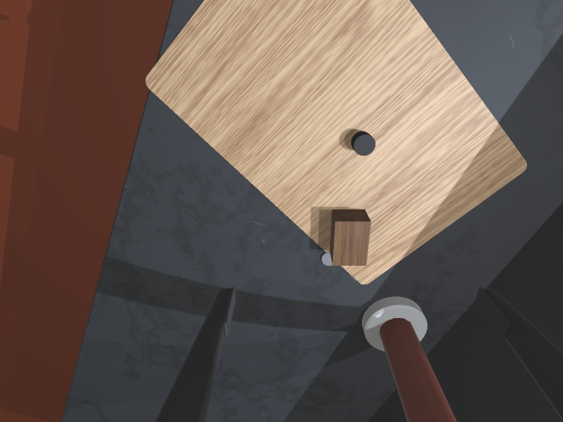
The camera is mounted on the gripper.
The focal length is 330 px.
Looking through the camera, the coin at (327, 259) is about 44.6 cm away.
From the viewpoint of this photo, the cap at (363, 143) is 36.3 cm away.
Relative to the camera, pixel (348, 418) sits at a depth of 58.6 cm.
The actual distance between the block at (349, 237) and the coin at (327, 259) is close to 6.6 cm.
